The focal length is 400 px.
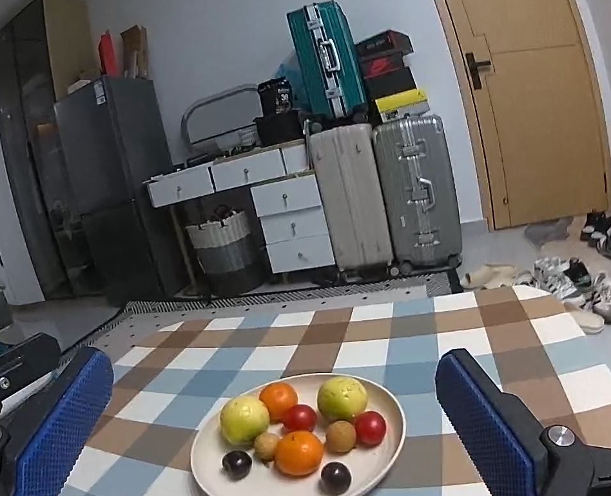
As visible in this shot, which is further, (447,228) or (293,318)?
(447,228)

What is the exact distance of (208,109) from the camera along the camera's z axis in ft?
7.79

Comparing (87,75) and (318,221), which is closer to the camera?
(318,221)

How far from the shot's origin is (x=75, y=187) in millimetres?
2221

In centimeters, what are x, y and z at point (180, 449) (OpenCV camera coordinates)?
(-12.7, 21.3, 36.3)

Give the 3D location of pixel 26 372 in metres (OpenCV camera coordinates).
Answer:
(-0.126, 0.058, 0.141)

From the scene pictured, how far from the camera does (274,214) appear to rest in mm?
2001

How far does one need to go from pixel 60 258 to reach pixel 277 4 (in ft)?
7.81

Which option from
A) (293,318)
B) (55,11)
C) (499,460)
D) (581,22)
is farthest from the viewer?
(55,11)

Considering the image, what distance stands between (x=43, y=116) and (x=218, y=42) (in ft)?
4.48

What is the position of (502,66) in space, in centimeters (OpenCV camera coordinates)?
(115.6, -103.5, 191.1)

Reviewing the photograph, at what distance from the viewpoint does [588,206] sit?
6.582ft

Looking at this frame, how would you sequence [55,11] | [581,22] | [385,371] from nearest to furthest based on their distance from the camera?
1. [385,371]
2. [581,22]
3. [55,11]

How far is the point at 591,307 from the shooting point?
1116mm

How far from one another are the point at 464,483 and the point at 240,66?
2.47 metres

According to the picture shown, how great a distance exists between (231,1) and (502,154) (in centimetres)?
191.5

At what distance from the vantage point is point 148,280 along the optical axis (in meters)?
2.28

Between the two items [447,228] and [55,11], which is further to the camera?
[55,11]

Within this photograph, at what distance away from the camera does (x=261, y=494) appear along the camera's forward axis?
0.29m

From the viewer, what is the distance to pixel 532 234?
1.97 m

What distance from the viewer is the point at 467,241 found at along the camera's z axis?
215.3 centimetres

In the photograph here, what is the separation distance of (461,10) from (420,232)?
1.34m

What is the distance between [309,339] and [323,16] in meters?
1.69
